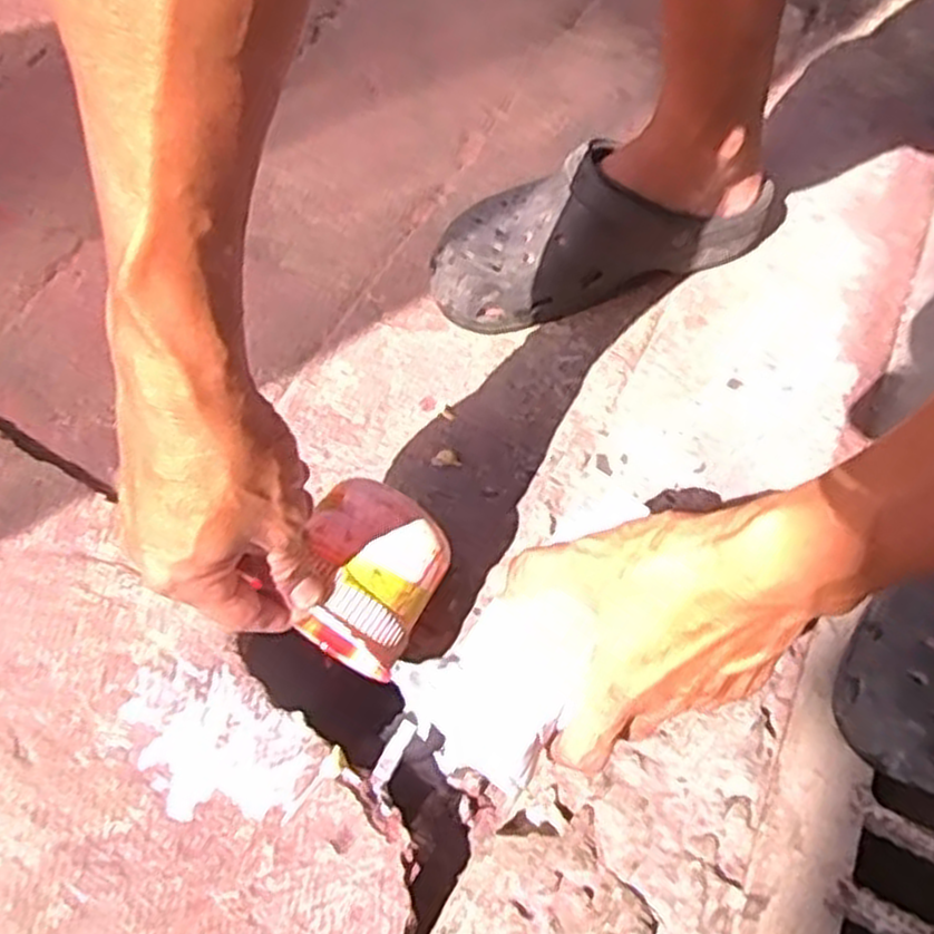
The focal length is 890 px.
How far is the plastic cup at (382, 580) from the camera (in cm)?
48.4
